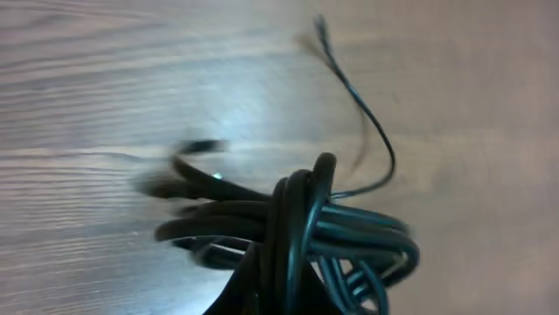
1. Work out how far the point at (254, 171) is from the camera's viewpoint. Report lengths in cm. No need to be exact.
30 cm
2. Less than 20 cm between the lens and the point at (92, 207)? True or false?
False
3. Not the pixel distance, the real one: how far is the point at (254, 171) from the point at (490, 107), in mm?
352 mm
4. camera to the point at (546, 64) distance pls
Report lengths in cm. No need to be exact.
43 cm
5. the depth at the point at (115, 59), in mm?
264 mm
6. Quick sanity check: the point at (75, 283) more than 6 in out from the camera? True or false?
True
